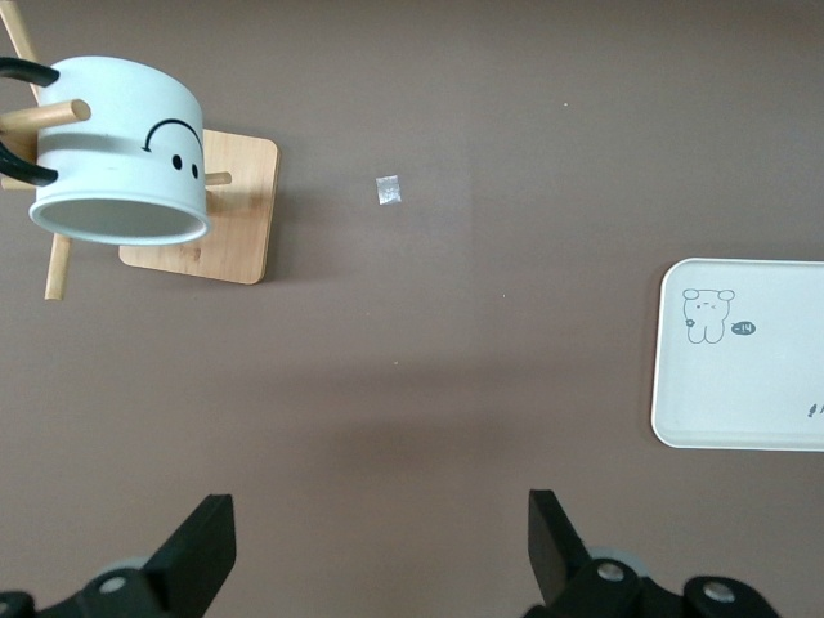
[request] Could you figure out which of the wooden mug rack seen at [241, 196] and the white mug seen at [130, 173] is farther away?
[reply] wooden mug rack
